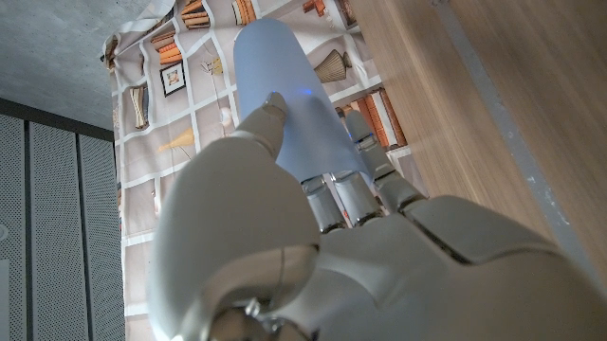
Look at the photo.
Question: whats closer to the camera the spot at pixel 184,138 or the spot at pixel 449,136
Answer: The spot at pixel 449,136.

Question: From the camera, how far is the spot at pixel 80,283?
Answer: 106.5 cm.

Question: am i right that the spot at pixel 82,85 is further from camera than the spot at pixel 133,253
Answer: Yes.

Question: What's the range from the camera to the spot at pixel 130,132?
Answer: 72.5 cm.

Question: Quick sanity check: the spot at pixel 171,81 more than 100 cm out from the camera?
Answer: No.

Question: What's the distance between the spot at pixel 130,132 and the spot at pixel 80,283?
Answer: 89.4 cm.

